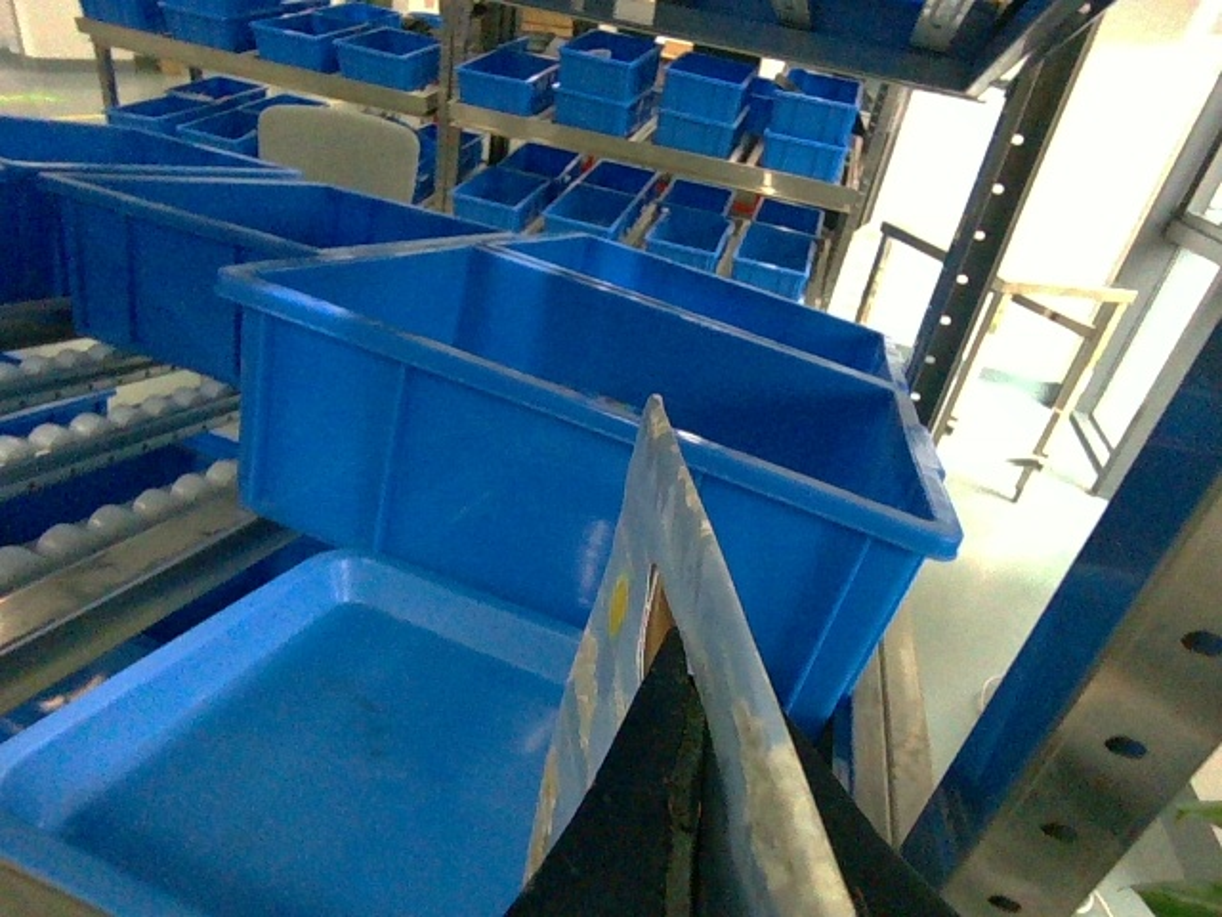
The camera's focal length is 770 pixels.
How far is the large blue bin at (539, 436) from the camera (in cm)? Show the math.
Physical size: about 43.1 cm
Opposite edges: (244, 322), (910, 580)
Size in the image = sqrt((910 - 244)^2 + (580 - 322)^2) = 714 px
Depth = focal length * physical size / size in the image = 770 * 43.1 / 714 = 46.5 cm
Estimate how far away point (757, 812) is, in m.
0.07
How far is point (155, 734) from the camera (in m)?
0.37
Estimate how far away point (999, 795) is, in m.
0.30
